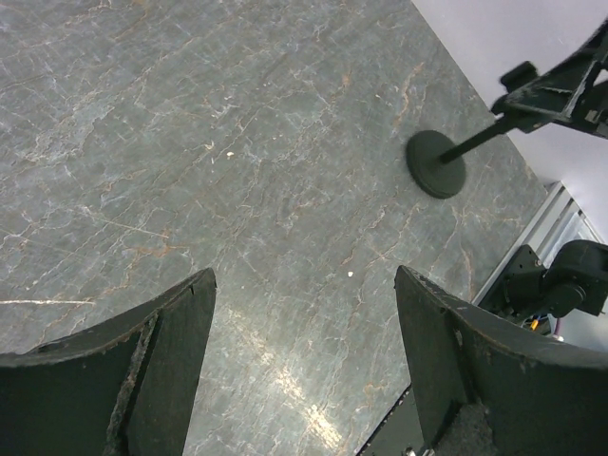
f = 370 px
* **the spot at column 465, row 319 depth value:** 3.5 inches
* **camera depth of the spot at column 512, row 149:** 27.2 inches
* **range to the spot at column 77, row 229:** 13.5 inches
